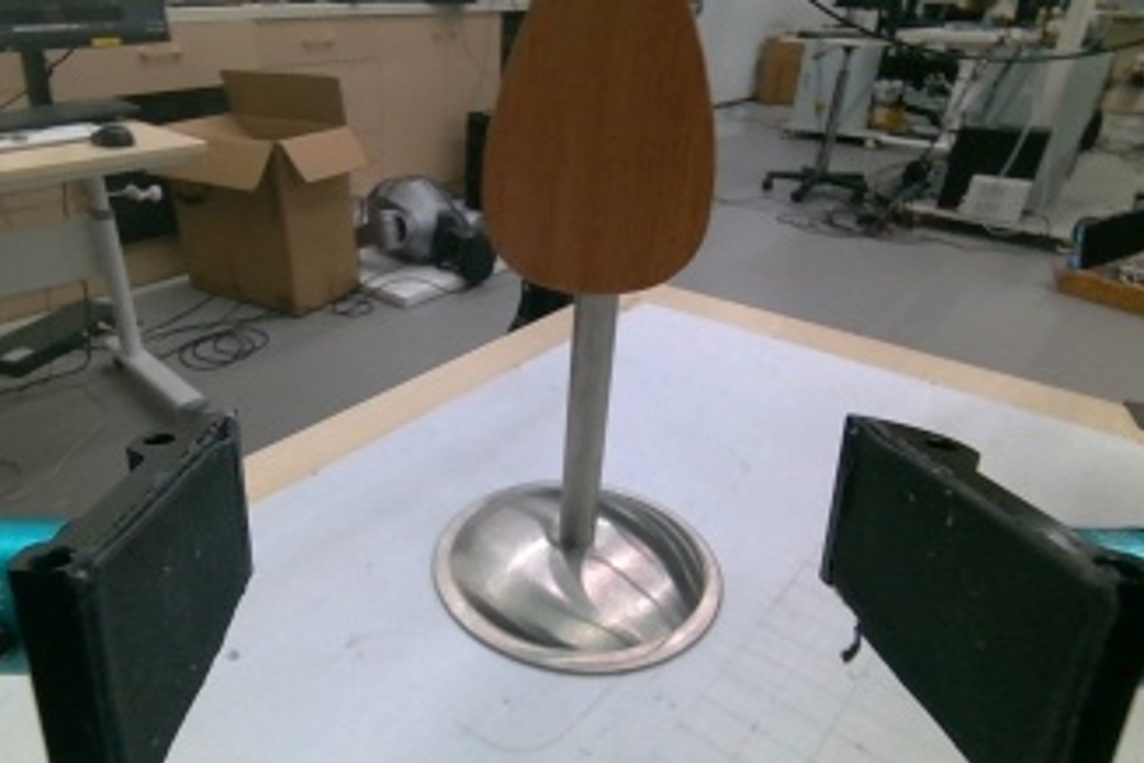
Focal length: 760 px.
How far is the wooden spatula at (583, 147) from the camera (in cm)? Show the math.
True span ≈ 7.2 cm
Opposite edges: (488, 147), (711, 147)
Apparent span = 711 − 488 = 223 px
Distance from the camera = focal length × true span ÷ apparent span = 760 × 7.2 ÷ 223 = 24.5 cm
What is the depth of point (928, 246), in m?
2.974
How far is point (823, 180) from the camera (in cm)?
359.0
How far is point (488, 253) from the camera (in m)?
2.485
